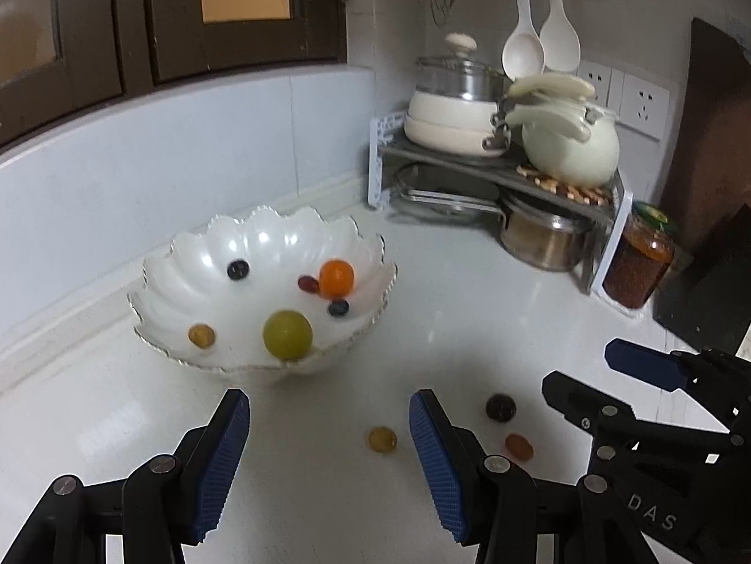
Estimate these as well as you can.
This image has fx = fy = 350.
Prompt: Judging by the image, how wide do you think the orange fruit near x=337, y=277 is (metres)?
Response: Around 0.039 metres.

Prompt: how far between the orange fruit near x=337, y=277 and the white scalloped bowl near x=188, y=287
Give it in metres.
Response: Around 0.189 metres.

